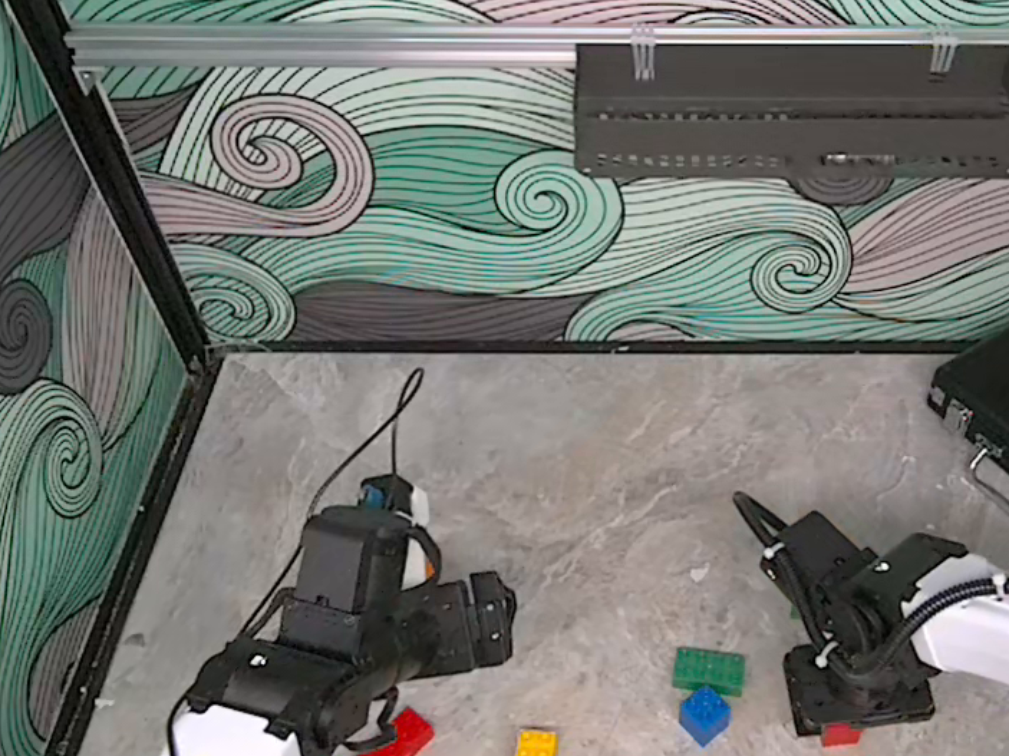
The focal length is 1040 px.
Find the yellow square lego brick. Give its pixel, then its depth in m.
(537, 753), 0.880 m
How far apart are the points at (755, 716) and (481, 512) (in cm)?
35.6
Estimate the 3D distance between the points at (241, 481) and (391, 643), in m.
0.524
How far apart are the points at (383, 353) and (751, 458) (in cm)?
45.7
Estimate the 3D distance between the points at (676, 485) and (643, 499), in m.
0.039
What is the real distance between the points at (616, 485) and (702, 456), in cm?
10.0
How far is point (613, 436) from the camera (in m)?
1.155
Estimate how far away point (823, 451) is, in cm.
115.6
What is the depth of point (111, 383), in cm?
109.9
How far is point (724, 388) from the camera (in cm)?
120.4
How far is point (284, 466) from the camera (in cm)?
113.3
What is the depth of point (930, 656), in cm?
64.8
